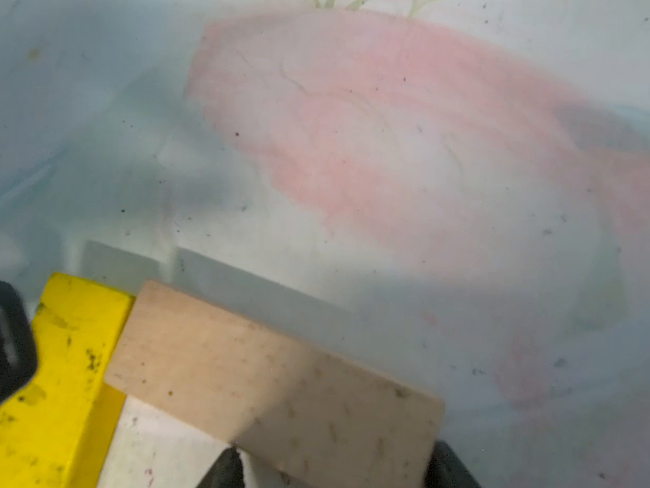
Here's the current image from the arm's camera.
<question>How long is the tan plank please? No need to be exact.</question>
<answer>3 inches</answer>
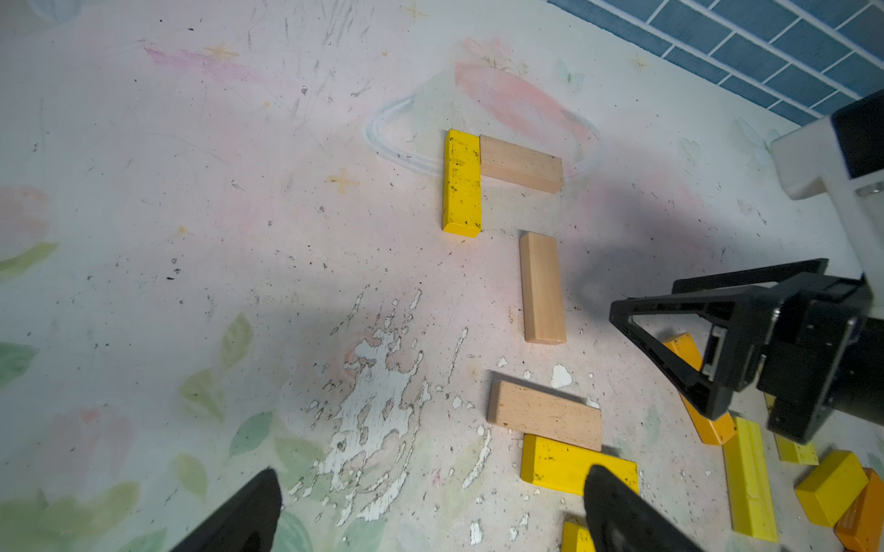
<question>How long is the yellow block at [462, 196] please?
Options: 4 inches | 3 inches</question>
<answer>4 inches</answer>
